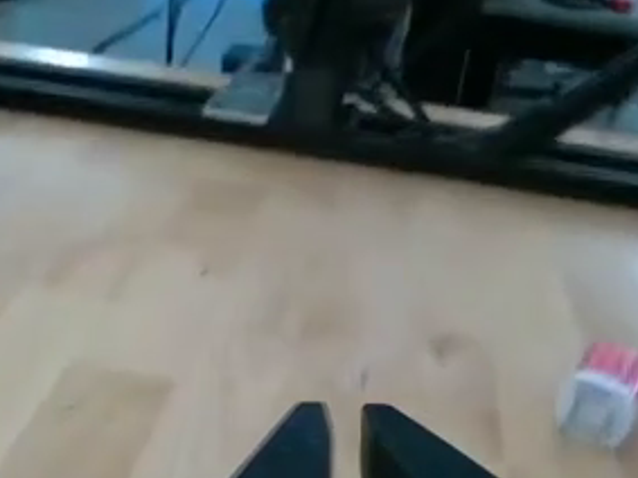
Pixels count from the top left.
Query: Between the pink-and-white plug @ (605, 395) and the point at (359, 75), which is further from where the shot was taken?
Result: The point at (359, 75)
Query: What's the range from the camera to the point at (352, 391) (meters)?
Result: 0.314 meters
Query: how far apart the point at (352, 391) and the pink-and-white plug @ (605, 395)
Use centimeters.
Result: 10.2 centimeters
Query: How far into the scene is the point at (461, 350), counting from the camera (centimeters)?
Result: 35.3 centimeters
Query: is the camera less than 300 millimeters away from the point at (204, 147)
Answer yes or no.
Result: No
